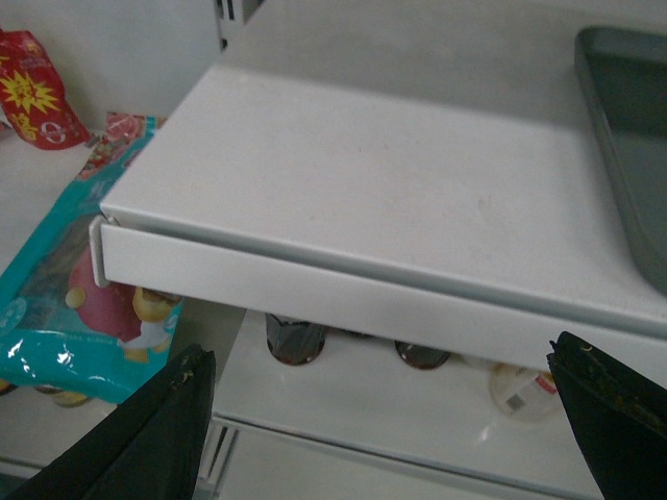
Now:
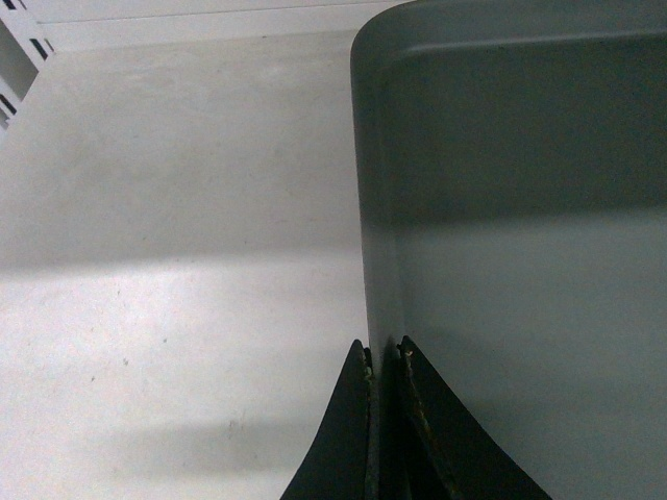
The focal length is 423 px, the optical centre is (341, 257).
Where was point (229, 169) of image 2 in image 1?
[457, 60]
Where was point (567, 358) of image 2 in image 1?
out of view
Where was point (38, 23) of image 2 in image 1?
out of view
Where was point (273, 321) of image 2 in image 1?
[506, 153]
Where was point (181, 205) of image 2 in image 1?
[419, 71]
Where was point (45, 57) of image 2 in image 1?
out of view
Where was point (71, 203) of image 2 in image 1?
[326, 49]
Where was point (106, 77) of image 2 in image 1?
out of view
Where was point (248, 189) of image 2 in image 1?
[475, 75]
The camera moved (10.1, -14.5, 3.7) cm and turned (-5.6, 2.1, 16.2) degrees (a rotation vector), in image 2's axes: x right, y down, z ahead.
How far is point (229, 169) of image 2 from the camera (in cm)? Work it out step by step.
In image 1: (457, 60)
Lens distortion: small
Corrected for the turn = (457, 60) rotated by (5.6, -2.1, -16.2) degrees = (378, -15)
Disparity in y = -15 - 169 = -184 px
Pixels from centre = -15 - 257 = -272 px
Depth = (focal length * move down - pixels from centre * move ahead) / disparity = (423 * (-14.5) - (-272) * 3.7) / (-184) = (-6133.5 - (-1006.4)) / (-184) = -5127.1 / (-184) = 27.9 cm
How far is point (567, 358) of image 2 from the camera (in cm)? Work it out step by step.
In image 1: out of view, so can't triangulate
Depth by eye ≈ 10.4 cm
